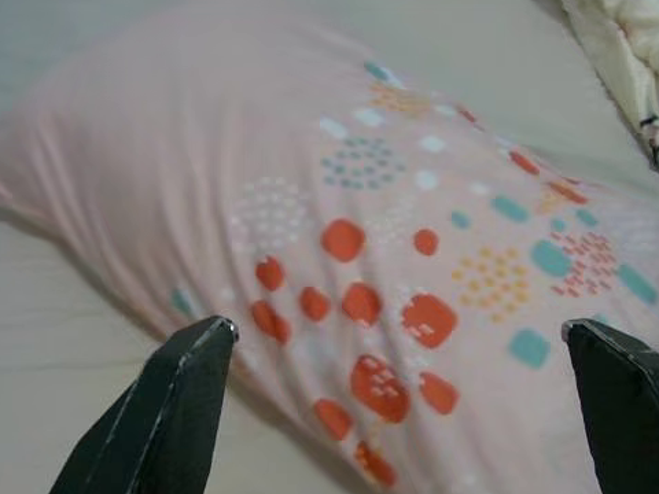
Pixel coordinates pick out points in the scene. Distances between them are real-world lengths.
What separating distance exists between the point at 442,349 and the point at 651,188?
484mm

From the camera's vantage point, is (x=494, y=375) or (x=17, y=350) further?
(x=17, y=350)

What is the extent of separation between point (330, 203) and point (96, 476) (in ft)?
1.062

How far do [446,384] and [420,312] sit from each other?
0.158 feet

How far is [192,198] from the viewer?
1.322 ft

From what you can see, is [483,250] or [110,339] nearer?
[483,250]

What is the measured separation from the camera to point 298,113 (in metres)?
0.427

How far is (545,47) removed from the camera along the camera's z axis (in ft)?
2.759

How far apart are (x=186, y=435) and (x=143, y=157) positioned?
1.210 ft

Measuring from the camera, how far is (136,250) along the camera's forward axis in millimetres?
425

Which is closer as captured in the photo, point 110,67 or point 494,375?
point 494,375

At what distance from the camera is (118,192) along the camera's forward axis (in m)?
0.428

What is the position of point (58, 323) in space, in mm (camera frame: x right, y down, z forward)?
(-228, 65, 486)

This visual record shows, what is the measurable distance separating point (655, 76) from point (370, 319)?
61.1 centimetres

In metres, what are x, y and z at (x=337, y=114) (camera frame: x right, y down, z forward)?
(0.006, -0.101, 0.431)

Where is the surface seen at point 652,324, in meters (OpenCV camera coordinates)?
(0.233, 0.056, 0.386)

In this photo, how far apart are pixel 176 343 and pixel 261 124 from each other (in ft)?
1.122

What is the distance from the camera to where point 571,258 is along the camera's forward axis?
0.388 metres

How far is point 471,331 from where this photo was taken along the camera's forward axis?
35.1 cm

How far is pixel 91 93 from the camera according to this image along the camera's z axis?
45.8cm

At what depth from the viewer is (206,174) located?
0.406 metres
